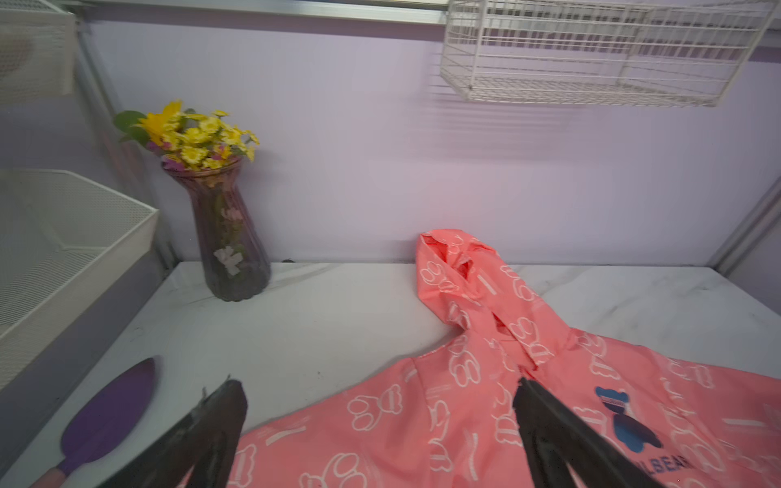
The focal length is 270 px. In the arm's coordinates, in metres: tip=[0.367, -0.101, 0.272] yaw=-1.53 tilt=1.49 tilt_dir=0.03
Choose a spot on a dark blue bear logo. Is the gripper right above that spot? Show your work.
Dark blue bear logo: pixel (633, 432)
Going straight down, the gripper lands: below the image
Error right in the image ≈ 0.311 m
Error up in the image ≈ 0.110 m
Image right, in the arm's axes = (cos(yaw), sin(yaw)) = (cos(-1.53), sin(-1.53)) = (0.041, -0.999)
Image up, in the arm's axes = (-sin(yaw), cos(yaw)) = (0.999, 0.041)
Move = error right × image right + error up × image up = 0.311 × (0.041, -0.999) + 0.110 × (0.999, 0.041) = (0.123, -0.306) m
Goal = tip + move = (0.367, -0.101) + (0.123, -0.306) = (0.490, -0.407) m
Distance to move = √(0.123² + (-0.306)²) = 0.330 m
Lined up (within 0.02 m)? 0.330 ≥ 0.02, so no
